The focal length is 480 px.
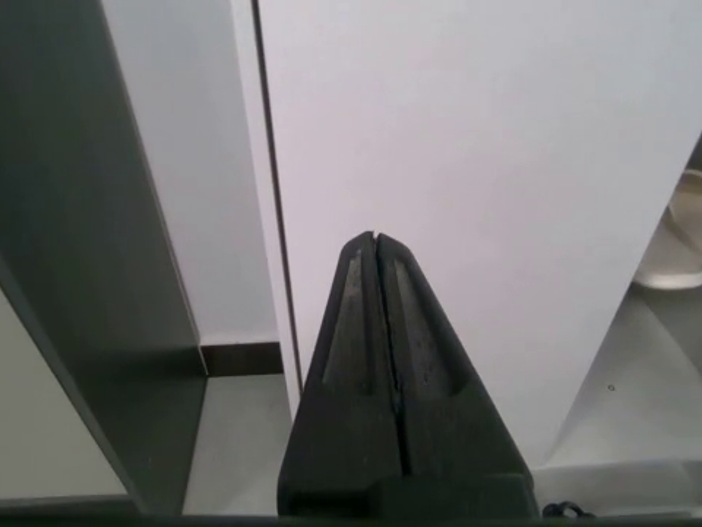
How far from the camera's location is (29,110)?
32.2 centimetres

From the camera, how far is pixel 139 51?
457 millimetres

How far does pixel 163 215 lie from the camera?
1.849 feet

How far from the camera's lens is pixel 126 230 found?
0.46 metres

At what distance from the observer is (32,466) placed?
16.43 inches

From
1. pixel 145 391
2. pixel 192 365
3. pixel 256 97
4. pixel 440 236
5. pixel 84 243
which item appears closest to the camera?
pixel 256 97

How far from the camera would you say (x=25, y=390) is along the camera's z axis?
0.35 metres

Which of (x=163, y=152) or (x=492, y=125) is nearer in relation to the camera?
(x=492, y=125)

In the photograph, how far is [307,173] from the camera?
0.845ft

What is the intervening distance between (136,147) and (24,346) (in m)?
0.25

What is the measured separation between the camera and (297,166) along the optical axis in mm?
255

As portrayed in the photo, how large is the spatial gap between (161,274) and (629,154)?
472 mm

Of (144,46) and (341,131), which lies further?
(144,46)

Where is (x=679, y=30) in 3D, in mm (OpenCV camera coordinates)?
(150, -107, 229)

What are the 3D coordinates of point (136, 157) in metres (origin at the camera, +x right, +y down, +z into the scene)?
(-0.222, -0.109, 0.494)

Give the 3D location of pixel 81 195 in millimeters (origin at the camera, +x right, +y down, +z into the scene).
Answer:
(-217, -54, 382)

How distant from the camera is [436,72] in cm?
23.1

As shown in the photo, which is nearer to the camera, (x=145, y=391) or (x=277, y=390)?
(x=145, y=391)

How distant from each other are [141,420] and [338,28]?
1.392ft

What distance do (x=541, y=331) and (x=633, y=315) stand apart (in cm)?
34.8

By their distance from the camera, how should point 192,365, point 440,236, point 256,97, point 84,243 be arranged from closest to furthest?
point 256,97 → point 440,236 → point 84,243 → point 192,365

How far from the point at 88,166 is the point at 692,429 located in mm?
636

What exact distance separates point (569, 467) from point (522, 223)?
325 millimetres
